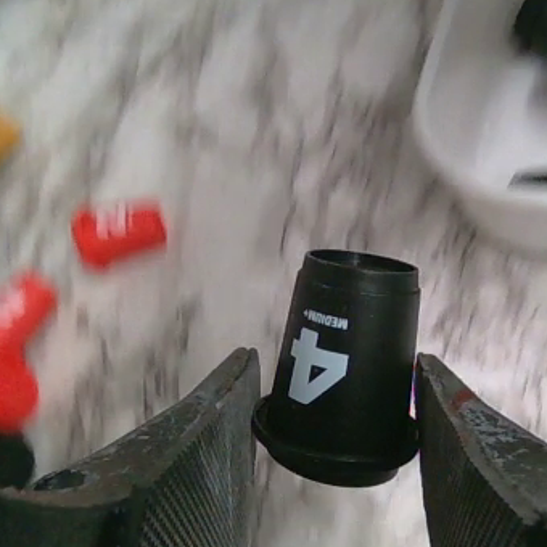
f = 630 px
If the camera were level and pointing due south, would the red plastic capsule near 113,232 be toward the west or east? East.
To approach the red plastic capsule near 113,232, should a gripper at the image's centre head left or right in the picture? Left.
